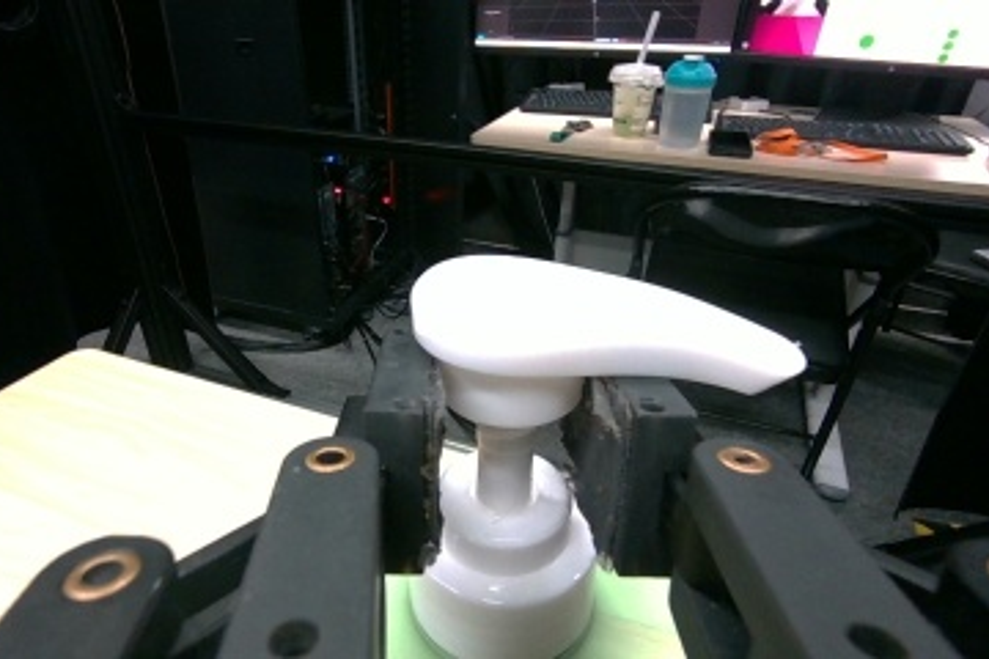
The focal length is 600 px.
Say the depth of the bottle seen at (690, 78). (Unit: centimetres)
105.5
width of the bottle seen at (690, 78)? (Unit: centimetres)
7.7
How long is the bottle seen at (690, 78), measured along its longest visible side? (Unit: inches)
6.2
